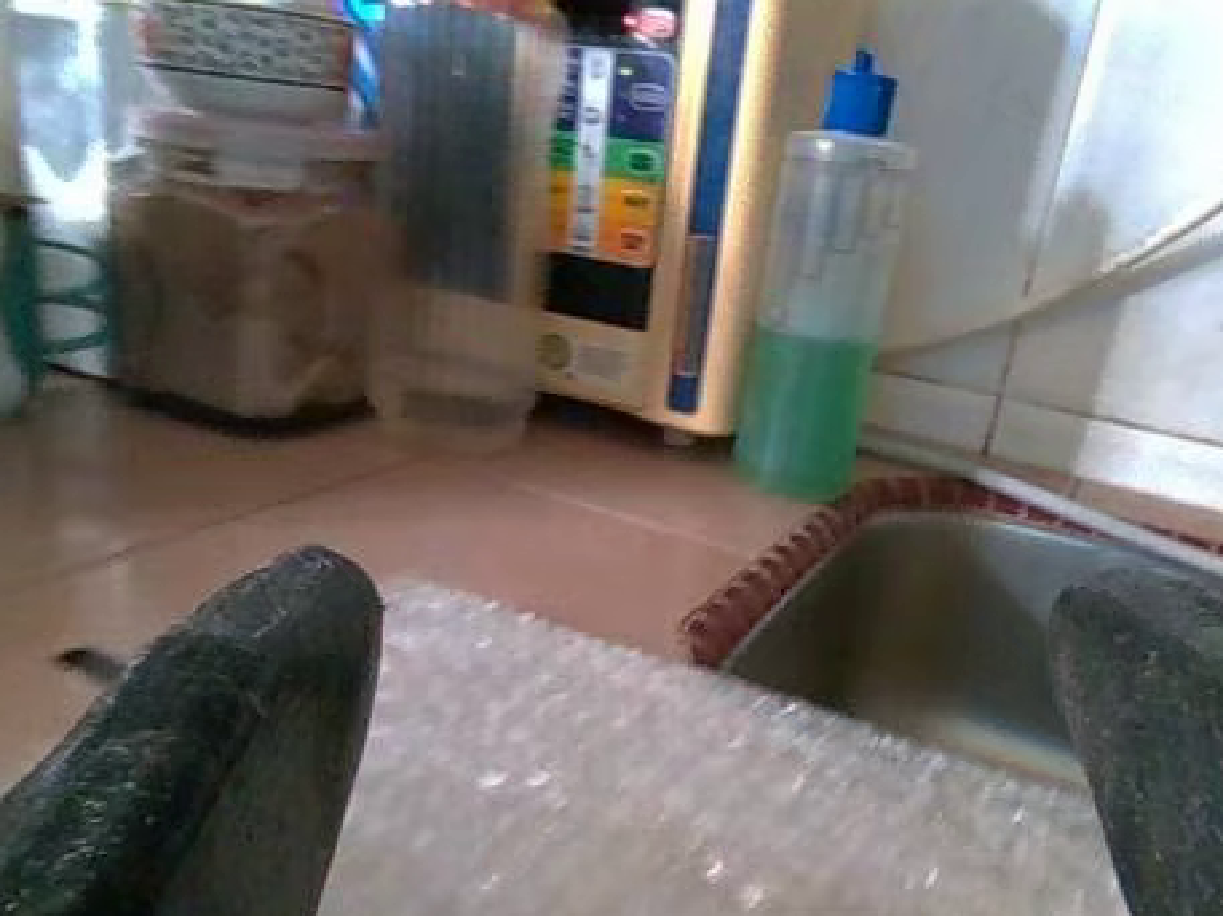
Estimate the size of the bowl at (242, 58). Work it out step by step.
True span: about 9.5 cm
Edge pixels: (136, 47), (349, 71)
Span in pixels = sqrt((349 - 136)^2 + (71 - 47)^2) = 214 px
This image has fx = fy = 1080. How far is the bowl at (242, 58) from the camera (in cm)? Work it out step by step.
Distance from the camera = focal length * true span / span in pixels = 1080 * 9.5 / 214 = 47.9 cm
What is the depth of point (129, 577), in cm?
38.4
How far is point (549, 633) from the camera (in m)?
0.35
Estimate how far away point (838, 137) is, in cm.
49.6
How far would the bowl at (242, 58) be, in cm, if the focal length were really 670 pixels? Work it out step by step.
Distance from the camera = focal length * true span / span in pixels = 670 * 9.5 / 214 = 29.7 cm
